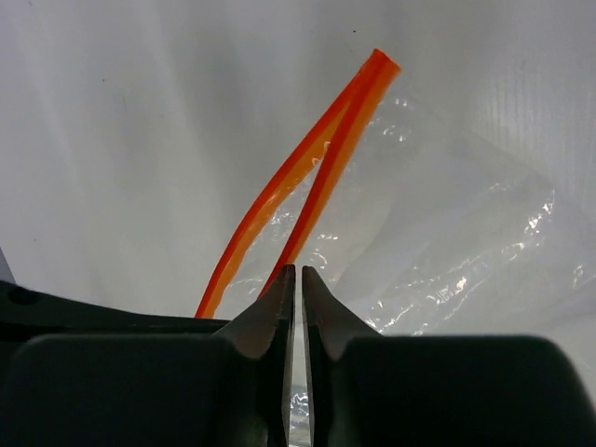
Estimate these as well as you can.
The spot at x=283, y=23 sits 26.7 cm from the camera.
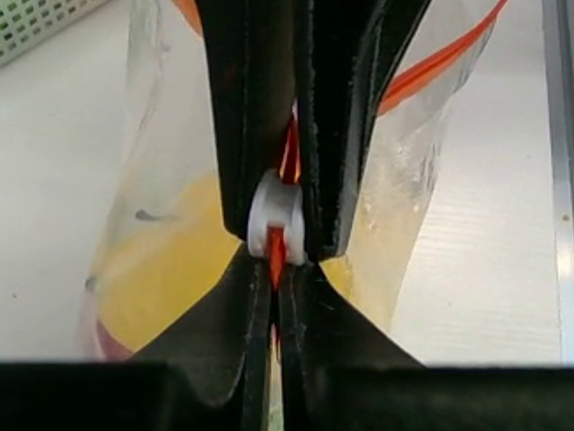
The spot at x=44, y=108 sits 48.2 cm from the camera.
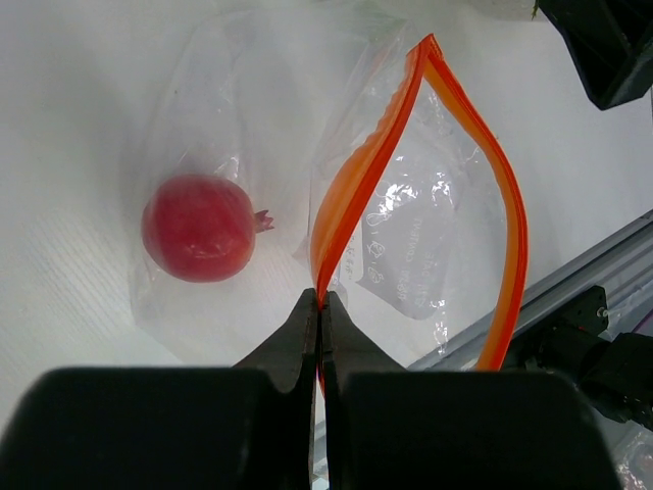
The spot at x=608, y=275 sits 52.5 cm from the camera.
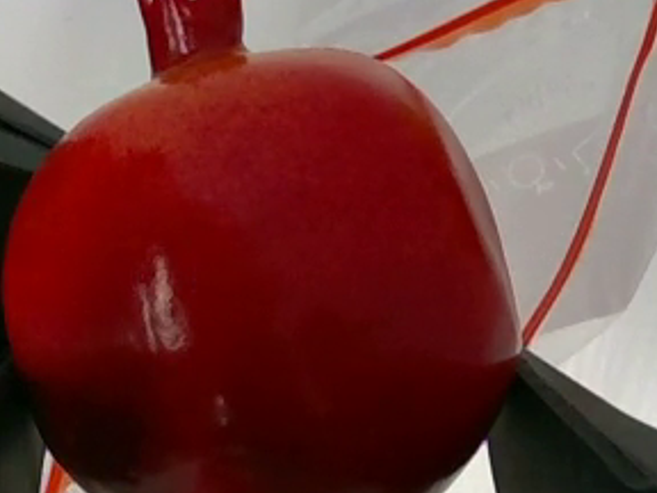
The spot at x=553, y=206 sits 37.7 cm from the camera.
